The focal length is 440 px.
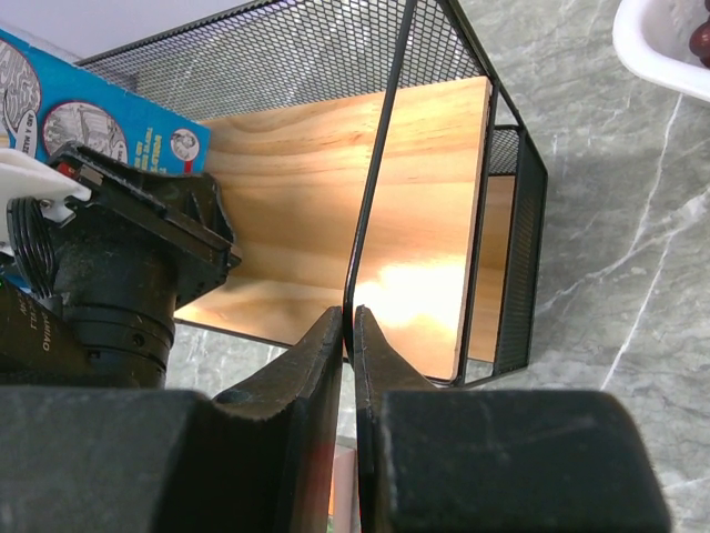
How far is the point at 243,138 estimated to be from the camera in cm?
30.3

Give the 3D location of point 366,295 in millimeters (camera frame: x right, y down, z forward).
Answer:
(2, 17, 235)

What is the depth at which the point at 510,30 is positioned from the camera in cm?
38.6

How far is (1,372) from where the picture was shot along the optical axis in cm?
11.8

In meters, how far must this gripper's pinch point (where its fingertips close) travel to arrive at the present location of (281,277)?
0.128

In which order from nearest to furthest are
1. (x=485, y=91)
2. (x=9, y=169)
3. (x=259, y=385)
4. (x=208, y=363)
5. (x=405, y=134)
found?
1. (x=259, y=385)
2. (x=9, y=169)
3. (x=485, y=91)
4. (x=405, y=134)
5. (x=208, y=363)

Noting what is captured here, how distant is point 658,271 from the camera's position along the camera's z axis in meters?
0.306

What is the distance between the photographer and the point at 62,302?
180 mm

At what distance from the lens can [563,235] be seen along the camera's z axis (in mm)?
343

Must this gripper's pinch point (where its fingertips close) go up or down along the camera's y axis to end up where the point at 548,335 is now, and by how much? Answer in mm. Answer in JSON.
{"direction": "down", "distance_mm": 38}

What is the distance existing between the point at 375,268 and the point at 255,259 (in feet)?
0.296

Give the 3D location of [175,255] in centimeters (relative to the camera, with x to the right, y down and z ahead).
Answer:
(-9.3, -0.4, 21.6)

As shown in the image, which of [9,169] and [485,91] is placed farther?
[485,91]

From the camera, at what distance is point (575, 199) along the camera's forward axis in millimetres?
341

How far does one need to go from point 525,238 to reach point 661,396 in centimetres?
14.4

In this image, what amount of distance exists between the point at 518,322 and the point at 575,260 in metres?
0.074

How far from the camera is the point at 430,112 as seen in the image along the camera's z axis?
228mm

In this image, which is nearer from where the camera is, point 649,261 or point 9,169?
point 9,169

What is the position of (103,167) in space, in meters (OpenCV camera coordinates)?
(-0.121, -0.045, 0.201)

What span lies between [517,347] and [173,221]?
0.241 metres

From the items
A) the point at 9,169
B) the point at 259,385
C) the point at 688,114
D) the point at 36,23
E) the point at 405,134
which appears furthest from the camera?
the point at 36,23

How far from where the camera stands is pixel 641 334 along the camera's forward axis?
1.007ft

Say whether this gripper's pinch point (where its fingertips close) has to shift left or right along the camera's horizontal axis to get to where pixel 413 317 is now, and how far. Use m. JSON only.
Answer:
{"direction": "right", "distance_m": 0.030}

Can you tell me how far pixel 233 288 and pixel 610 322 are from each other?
0.271 meters

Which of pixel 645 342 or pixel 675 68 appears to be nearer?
pixel 675 68

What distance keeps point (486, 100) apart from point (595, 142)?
173 millimetres

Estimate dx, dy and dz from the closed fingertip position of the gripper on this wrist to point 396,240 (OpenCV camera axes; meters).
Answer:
(0.023, -0.031, 0.080)
